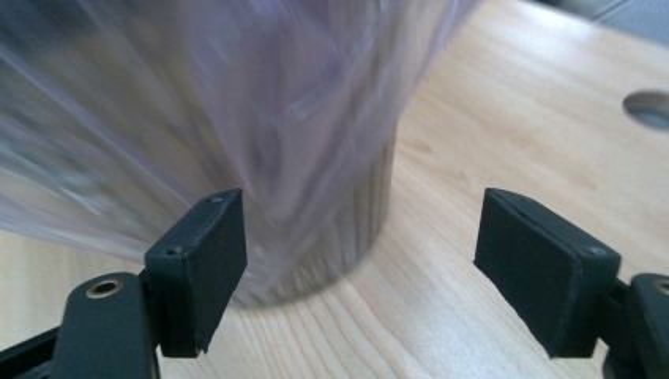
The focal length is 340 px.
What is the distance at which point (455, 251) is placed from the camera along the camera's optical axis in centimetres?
21.3

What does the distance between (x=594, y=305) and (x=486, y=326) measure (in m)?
0.138

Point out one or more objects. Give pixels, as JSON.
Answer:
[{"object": "blurred bag", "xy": [196, 101]}]

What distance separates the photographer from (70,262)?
0.243 meters

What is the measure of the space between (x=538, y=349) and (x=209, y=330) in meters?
0.176

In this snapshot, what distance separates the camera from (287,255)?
0.573 feet

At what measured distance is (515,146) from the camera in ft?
0.854

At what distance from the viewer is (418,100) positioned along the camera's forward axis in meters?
0.306

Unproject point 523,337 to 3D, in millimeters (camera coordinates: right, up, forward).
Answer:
(100, -78, 179)

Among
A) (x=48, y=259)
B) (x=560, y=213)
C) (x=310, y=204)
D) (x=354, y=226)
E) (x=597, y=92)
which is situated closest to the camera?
(x=310, y=204)

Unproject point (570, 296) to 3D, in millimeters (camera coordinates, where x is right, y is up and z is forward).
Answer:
(43, -20, 62)

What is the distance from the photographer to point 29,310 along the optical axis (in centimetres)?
22.4

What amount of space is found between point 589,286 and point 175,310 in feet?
0.252

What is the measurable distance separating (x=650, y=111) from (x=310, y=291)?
296 mm

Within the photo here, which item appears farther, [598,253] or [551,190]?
[551,190]

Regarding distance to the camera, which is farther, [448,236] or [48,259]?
[48,259]

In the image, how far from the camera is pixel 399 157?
0.876 ft

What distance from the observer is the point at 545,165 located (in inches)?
9.67
